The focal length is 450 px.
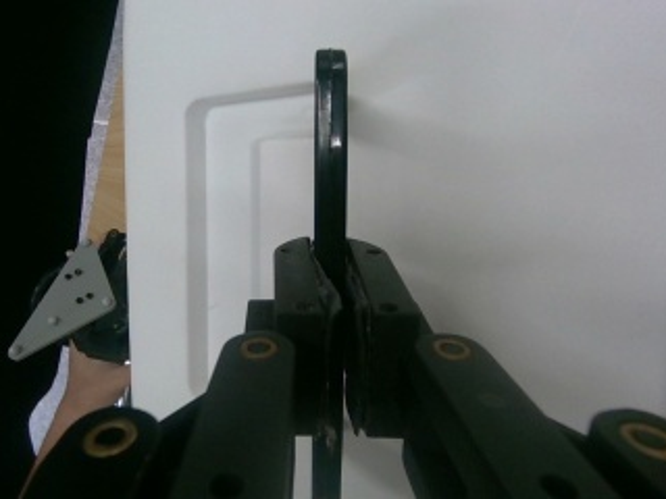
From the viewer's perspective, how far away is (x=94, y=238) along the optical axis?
48.1 centimetres

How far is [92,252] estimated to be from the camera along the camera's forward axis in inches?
12.38

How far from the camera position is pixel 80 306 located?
11.63 inches

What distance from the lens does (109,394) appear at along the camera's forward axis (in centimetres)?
37.2
